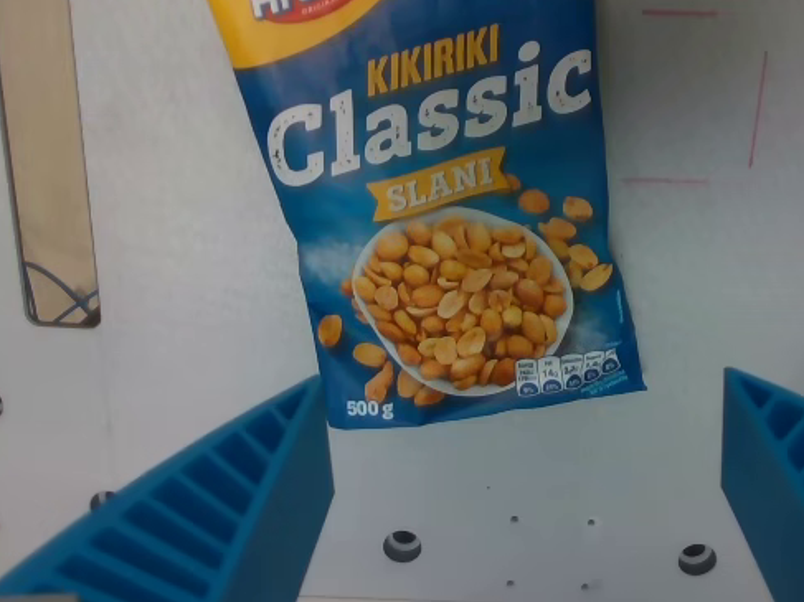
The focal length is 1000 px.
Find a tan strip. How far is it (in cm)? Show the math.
Position in the image: (40, 117)
Edges: (4, 126), (79, 119)
Size in the image = √((79 - 4)² + (126 - 119)²) = 75 px
True size ≈ 3.1 cm
Distance = focal length · true size / size in the image = 1000 · 3.1 / 75 = 41.3 cm
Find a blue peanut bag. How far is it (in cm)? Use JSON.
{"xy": [453, 167], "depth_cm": 37.4}
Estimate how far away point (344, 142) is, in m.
0.37
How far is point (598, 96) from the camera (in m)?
0.37
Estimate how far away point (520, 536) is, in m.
0.49
